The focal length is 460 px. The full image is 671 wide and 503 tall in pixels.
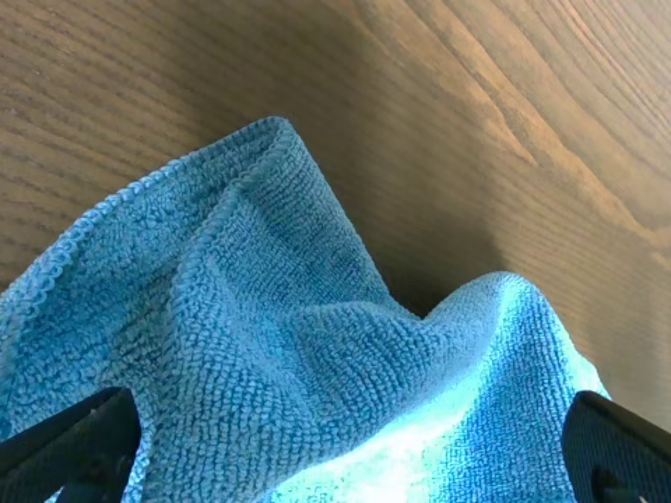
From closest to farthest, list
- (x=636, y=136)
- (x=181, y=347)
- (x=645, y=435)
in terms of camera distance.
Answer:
(x=645, y=435)
(x=181, y=347)
(x=636, y=136)

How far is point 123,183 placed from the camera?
4.66 inches

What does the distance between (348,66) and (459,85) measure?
0.055m

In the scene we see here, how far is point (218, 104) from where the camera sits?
0.131 m

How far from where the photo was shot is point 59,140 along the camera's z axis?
11.0 centimetres

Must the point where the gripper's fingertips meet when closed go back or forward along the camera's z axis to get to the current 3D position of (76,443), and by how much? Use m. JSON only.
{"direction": "back", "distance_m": 0.019}

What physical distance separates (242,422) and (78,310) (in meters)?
0.047

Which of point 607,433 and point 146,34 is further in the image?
point 146,34

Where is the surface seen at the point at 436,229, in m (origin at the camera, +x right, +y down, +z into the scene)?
(0.041, -0.009, 0.181)

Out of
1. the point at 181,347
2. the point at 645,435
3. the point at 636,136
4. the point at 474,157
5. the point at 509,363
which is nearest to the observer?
the point at 645,435

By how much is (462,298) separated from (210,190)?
89 mm

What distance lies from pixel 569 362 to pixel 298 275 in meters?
0.095

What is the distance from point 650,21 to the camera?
27.5cm

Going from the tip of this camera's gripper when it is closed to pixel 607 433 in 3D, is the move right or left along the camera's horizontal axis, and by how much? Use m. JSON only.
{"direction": "right", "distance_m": 0.047}

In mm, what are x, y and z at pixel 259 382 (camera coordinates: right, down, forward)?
(-18, 31, 109)

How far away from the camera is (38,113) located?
0.108 m

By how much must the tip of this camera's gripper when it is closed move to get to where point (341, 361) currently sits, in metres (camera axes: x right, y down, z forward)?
(0.000, -0.005, 0.026)

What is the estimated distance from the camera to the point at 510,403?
0.155 m

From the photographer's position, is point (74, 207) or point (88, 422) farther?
point (74, 207)

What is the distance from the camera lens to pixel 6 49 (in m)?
0.104

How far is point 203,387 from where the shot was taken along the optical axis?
0.106 meters

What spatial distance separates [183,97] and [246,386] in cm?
7.9

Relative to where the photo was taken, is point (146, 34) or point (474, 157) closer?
point (146, 34)

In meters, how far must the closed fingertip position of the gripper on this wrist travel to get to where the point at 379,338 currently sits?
0.031

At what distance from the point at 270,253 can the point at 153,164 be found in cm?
4.0

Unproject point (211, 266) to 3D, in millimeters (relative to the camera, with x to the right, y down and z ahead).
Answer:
(-33, 4, 121)

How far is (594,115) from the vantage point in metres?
0.244
